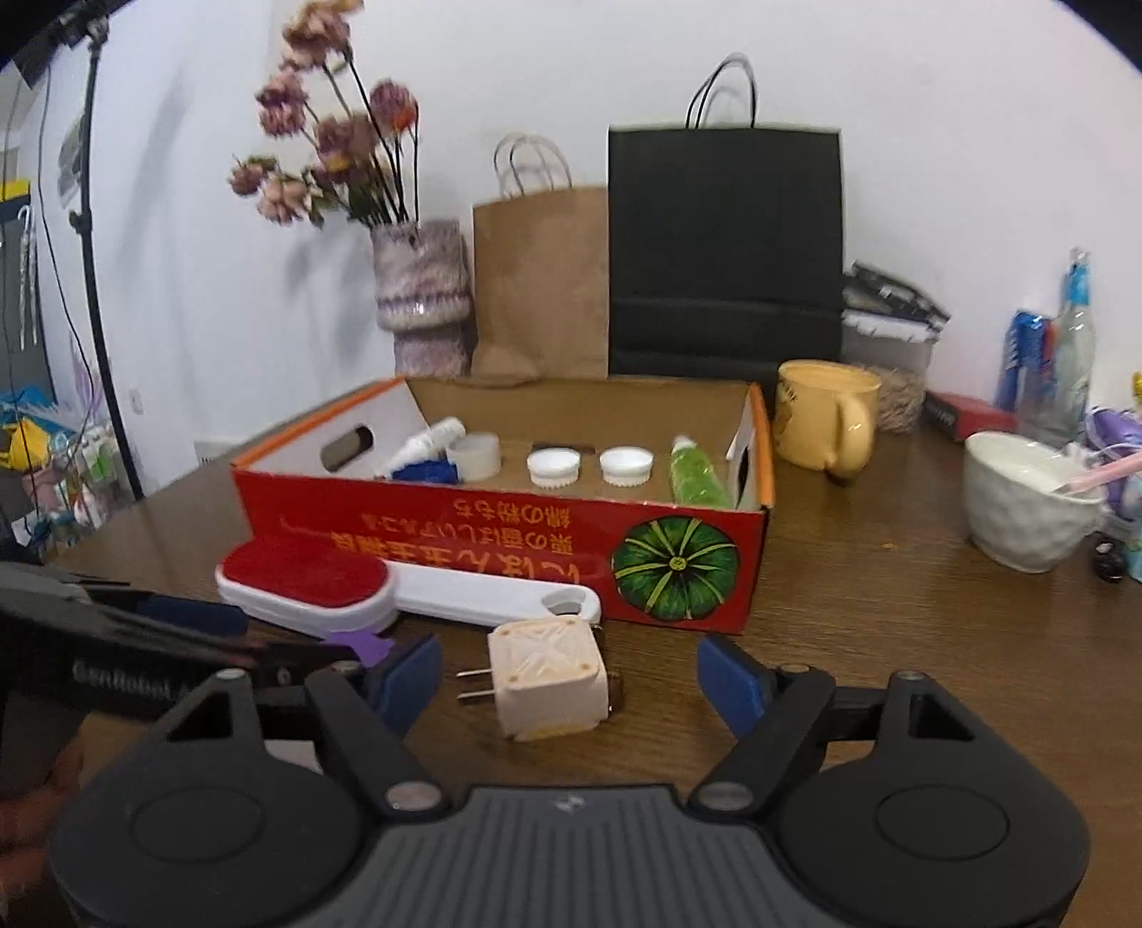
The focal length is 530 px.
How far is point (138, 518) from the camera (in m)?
0.410
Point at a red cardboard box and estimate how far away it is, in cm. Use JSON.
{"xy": [514, 550], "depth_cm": 26.2}
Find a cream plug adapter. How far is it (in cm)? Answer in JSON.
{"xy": [546, 679], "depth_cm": 19.1}
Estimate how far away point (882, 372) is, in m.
0.486
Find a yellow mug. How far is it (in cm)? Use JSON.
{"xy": [824, 422], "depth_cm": 40.2}
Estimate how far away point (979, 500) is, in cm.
28.5
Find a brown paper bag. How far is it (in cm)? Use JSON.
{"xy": [539, 279], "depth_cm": 61.8}
